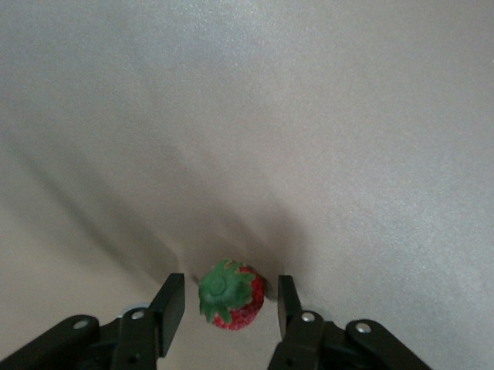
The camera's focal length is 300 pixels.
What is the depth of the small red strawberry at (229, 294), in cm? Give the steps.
Physical size: about 3.0 cm
Edge pixels: (215, 324), (244, 266)
Apparent size = sqrt((244 - 215)^2 + (324 - 266)^2) = 65 px
Distance = focal length * physical size / apparent size = 300 * 3.0 / 65 = 13.8 cm
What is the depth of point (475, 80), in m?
0.131
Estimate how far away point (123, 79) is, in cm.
14.6
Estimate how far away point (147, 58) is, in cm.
14.3
